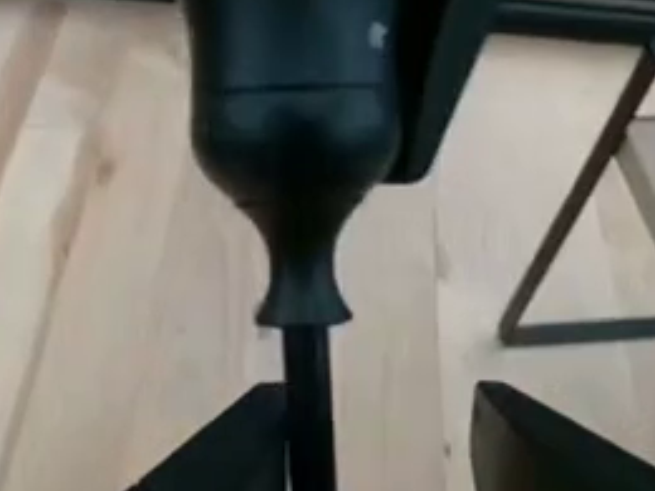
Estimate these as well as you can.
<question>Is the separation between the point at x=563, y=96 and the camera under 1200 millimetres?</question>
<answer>yes</answer>
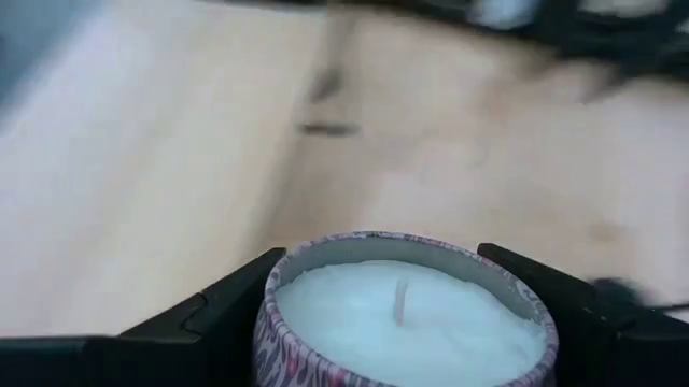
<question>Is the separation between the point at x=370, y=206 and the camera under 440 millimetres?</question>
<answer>yes</answer>
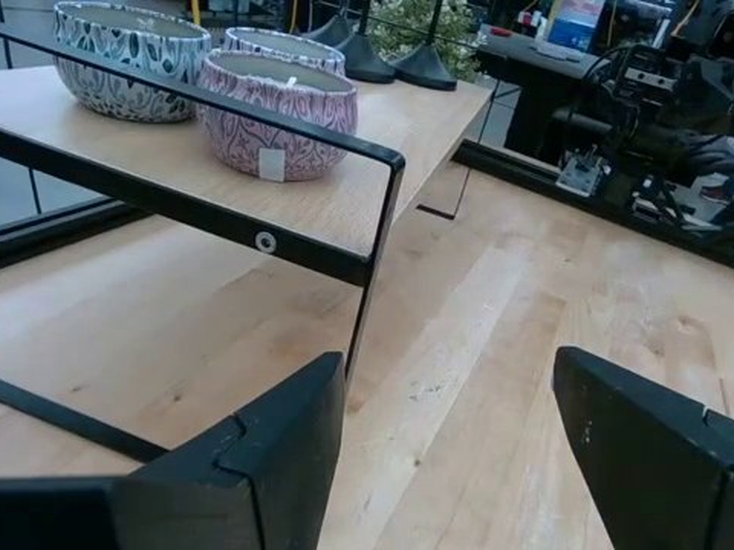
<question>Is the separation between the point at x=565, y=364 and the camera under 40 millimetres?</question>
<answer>no</answer>
